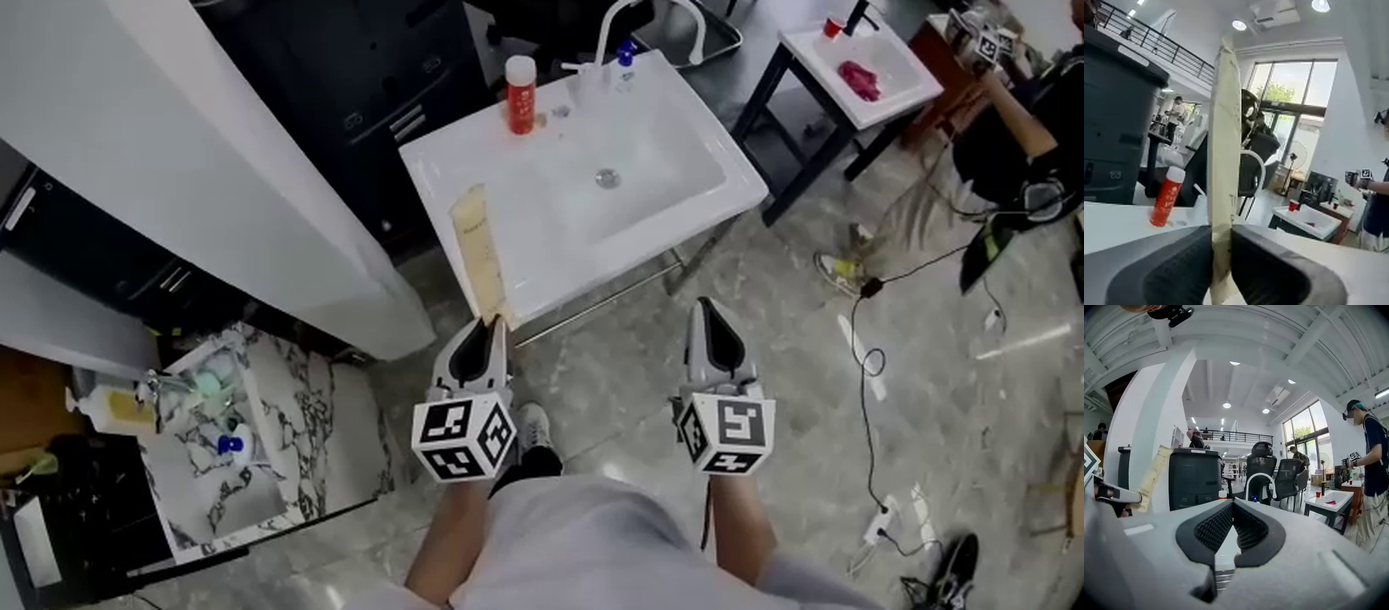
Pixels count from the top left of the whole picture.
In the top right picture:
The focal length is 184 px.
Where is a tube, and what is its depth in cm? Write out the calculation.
Pixel: (1223, 154)
Edge pixels: (1206, 174), (1238, 175)
Size in pixels = sqrt((1238 - 1206)**2 + (175 - 174)**2) = 32 px
True size ~ 1.9 cm
Distance from the camera = focal length * true size / size in pixels = 184 * 1.9 / 32 = 10.9 cm
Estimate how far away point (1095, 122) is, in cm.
57.2
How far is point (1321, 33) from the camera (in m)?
4.172
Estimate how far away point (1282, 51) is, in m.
5.408
